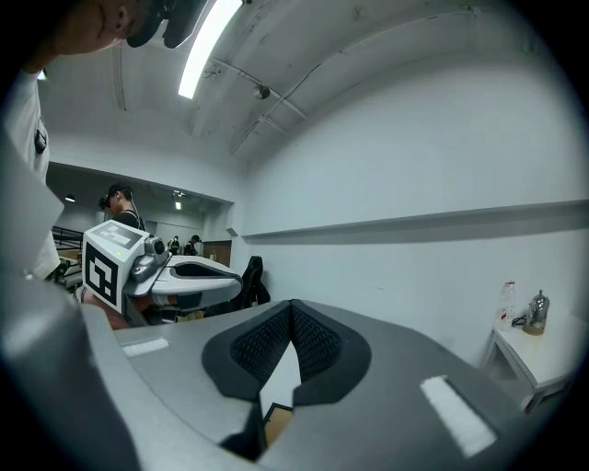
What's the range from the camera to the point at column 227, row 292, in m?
about 0.140 m
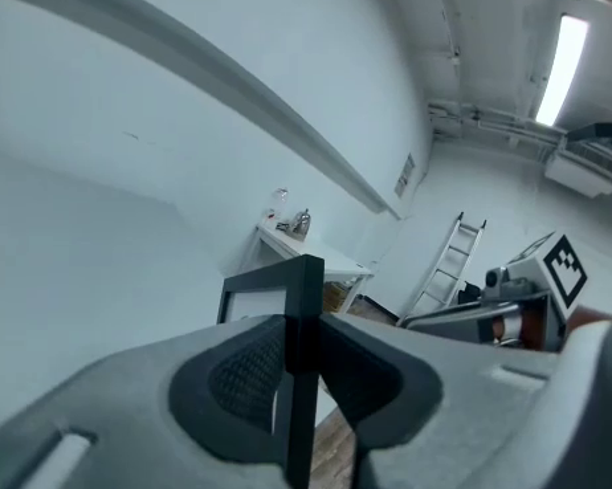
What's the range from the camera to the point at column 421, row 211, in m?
about 2.821 m
